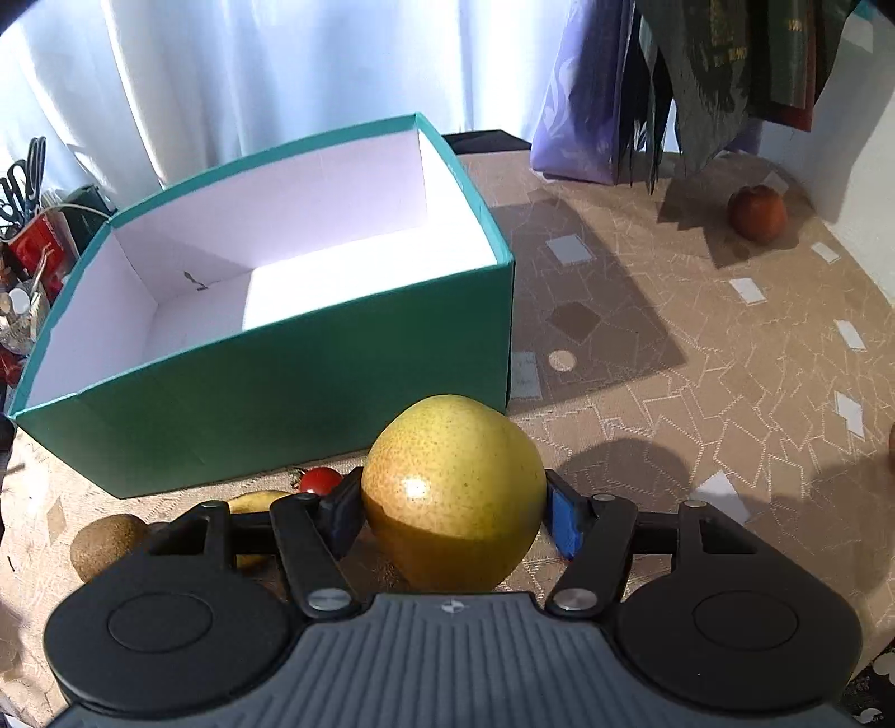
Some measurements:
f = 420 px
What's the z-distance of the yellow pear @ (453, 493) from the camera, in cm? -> 10.1 centimetres
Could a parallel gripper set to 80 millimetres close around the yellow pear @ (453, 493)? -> Yes
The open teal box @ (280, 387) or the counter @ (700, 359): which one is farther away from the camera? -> The counter
